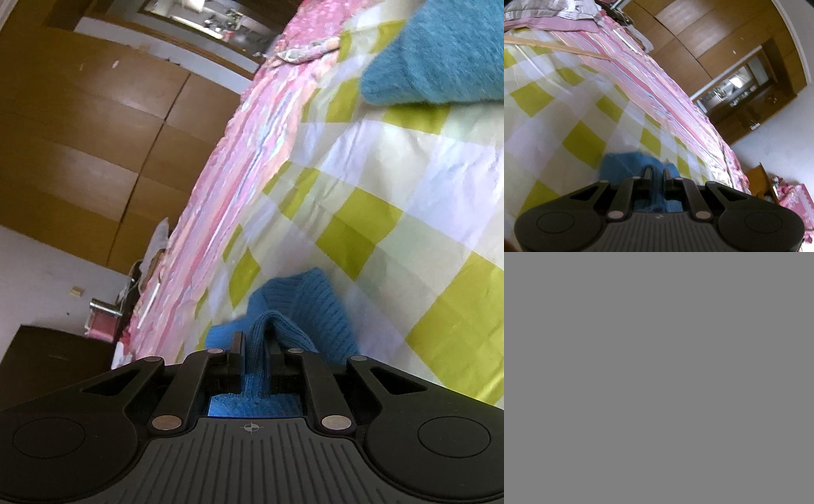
Query: Estimate how far from the lens the thin wooden stick at [548, 45] is. No need to be exact.
Result: 0.2 m
Query: Quick one: depth of the spot at [682, 33]? No need to be exact.
Result: 1.7 m
Query: For this image, determine the depth of the pink striped quilt at [658, 93]. No need to be exact.
Result: 0.6 m
Query: Taking the yellow-green checked sheet at [558, 117] as the reference, how far behind it is the spot at [683, 48] in depth? No need to be exact.
Result: 1.7 m
Query: What distance is the blue knit garment at [622, 167] from the camera at? No need to be exact.
Result: 0.2 m
Query: Distance of the spot at [733, 64] from the lens? No need to be exact.
Result: 1.9 m
Query: Report the depth value at the spot at [734, 59]. No need to be exact.
Result: 1.8 m
Query: The spot at [760, 65] is how far from the camera? No need to be exact.
Result: 2.6 m
